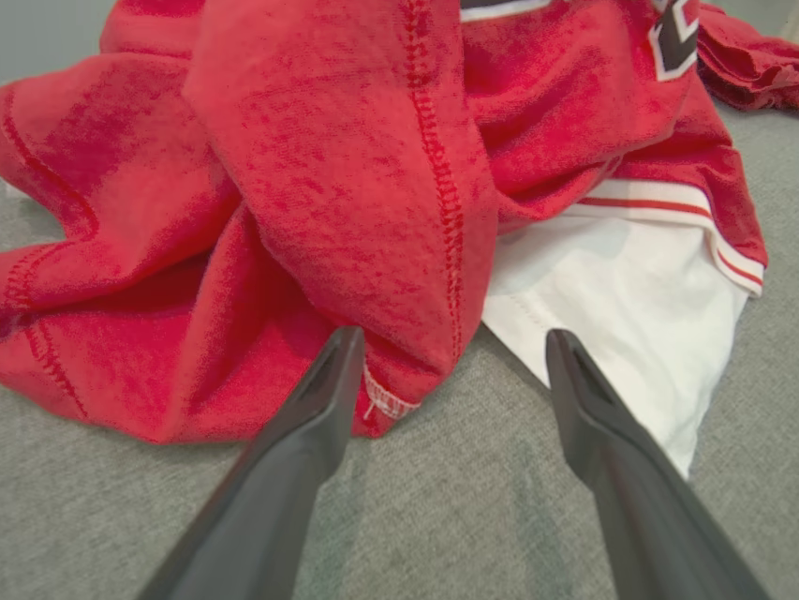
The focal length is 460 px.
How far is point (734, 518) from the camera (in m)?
0.14
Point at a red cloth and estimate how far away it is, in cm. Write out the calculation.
Pixel: (762, 71)
Opposite edges: (747, 109), (779, 39)
Span in pixels = sqrt((779 - 747)^2 + (109 - 39)^2) = 77 px
True span: about 5.6 cm
Distance = focal length * true span / span in pixels = 460 * 5.6 / 77 = 33.5 cm
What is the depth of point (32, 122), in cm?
12.5
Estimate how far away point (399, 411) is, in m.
0.13
